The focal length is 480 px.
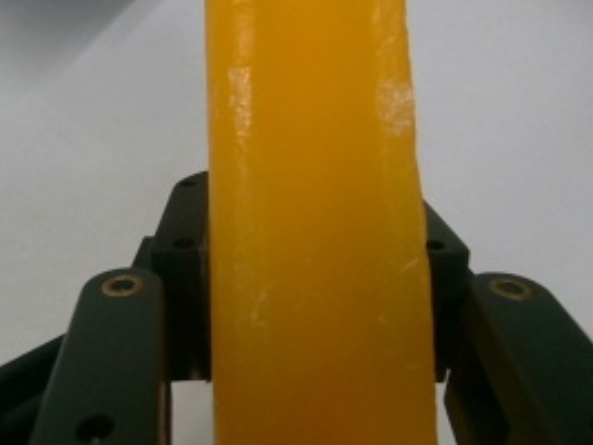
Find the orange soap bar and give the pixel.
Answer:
(314, 225)

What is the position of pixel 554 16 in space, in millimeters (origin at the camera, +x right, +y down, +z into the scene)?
(115, -92, 225)

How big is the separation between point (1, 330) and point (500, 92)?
0.217 meters

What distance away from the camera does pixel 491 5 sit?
221 mm

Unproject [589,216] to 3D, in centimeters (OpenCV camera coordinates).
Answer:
(11.9, -0.2, 20.7)

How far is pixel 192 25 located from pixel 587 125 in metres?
0.173

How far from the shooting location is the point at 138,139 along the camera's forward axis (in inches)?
7.17

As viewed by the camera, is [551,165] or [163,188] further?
[551,165]

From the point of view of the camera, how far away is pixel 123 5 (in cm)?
19.3

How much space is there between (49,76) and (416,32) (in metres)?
0.153

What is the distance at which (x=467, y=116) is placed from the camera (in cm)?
20.7

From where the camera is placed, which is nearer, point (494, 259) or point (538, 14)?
point (494, 259)

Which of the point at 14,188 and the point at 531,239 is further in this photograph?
the point at 531,239

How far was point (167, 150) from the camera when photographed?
183 millimetres

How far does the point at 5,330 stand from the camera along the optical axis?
6.28 inches

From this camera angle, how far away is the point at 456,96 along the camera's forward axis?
0.208 m

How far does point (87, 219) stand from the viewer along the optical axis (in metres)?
0.173
